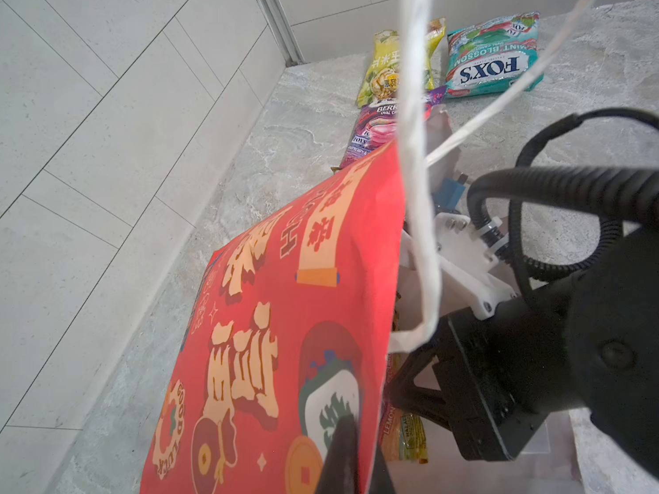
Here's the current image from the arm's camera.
Input: Of the surface at 102,291 and the surface at 208,0, which lies nearer to the camera?
Output: surface at 102,291
Input: Depth of the surface at 499,85 from the viewer in centimeters?
Output: 42.6
Input: Given the surface at 344,4 and the surface at 189,260, return the one closer to the camera.
Output: surface at 189,260
Input: How far off is the surface at 499,85 from the surface at 208,0 in centimeters?
Output: 54.0
Input: which is deeper the surface at 617,185 or the surface at 204,467
Output: surface at 204,467
Input: How far apart, point to point, are the surface at 102,291 and the surface at 189,260 in centimeters?
Output: 12.3
